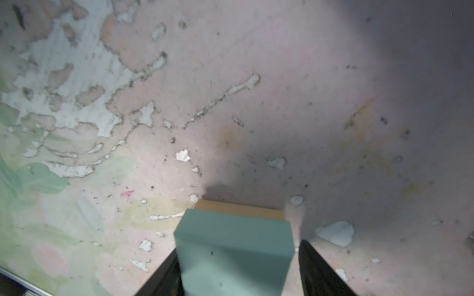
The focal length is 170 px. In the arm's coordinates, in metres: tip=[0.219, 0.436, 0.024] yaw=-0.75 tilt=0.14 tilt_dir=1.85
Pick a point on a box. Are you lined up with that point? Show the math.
Box: at (236, 231)
Going straight down, the gripper lands at: (240, 248)
Error right in the image: about -0.001 m
Error up in the image: about 0.024 m
Image right, in the arm's axes = (cos(yaw), sin(yaw)) = (cos(-0.75), sin(-0.75)) = (0.732, -0.682)
Image up, in the arm's axes = (-sin(yaw), cos(yaw)) = (0.682, 0.732)
Move = error right * image right + error up * image up = -0.001 * (0.732, -0.682) + 0.024 * (0.682, 0.732) = (0.016, 0.018) m
Target = tip + move = (0.219, 0.436) + (0.016, 0.018) = (0.235, 0.454) m
Length of the move = sqrt(0.016^2 + 0.018^2) = 0.024 m
Lined up (within 0.02 m)? 0.024 >= 0.02, so no
